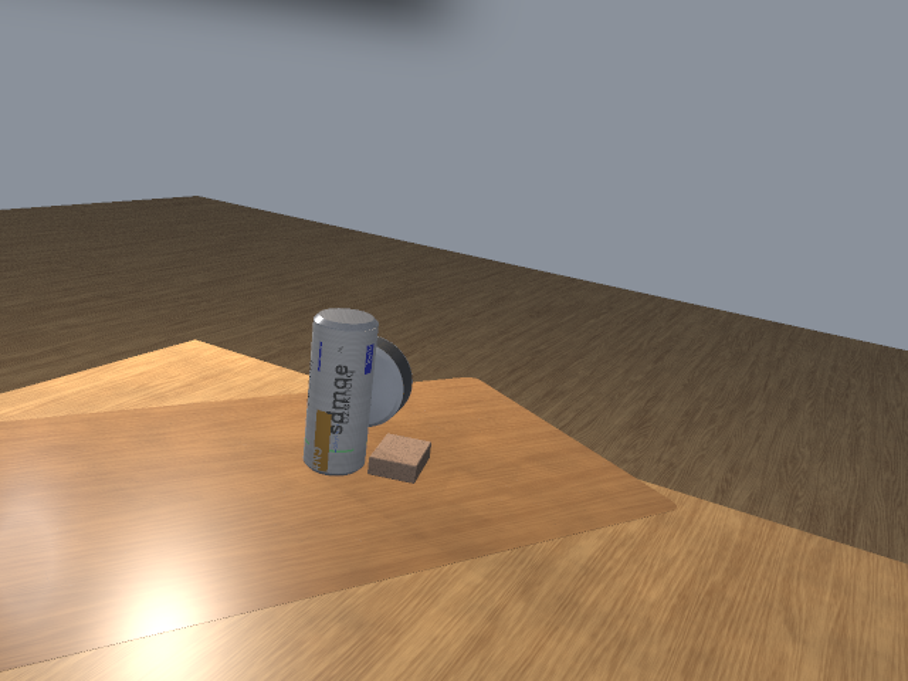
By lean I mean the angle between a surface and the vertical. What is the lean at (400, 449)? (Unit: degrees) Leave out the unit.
90
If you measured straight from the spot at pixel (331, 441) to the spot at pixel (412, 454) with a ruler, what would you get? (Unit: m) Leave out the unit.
0.07
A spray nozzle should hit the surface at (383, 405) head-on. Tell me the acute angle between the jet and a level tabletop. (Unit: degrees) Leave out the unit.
0
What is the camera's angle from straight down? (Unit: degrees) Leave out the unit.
73
